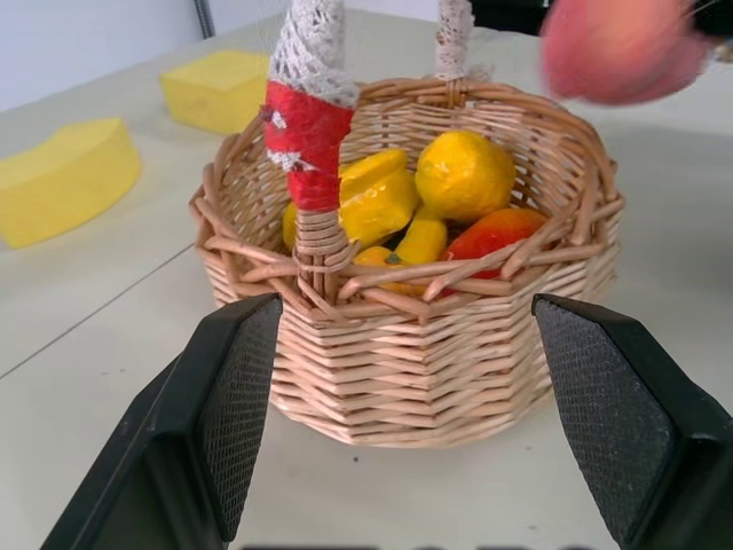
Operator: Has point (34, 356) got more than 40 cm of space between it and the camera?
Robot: No
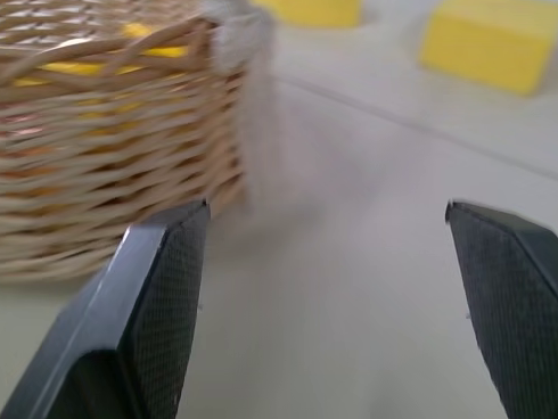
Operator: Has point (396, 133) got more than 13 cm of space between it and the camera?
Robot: Yes
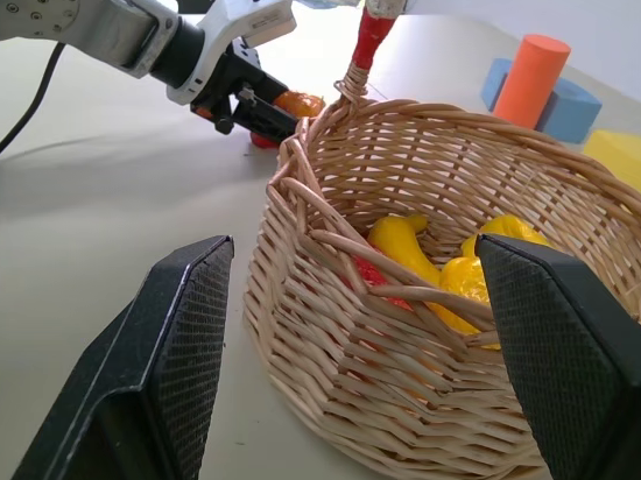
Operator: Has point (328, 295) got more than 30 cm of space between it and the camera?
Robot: No
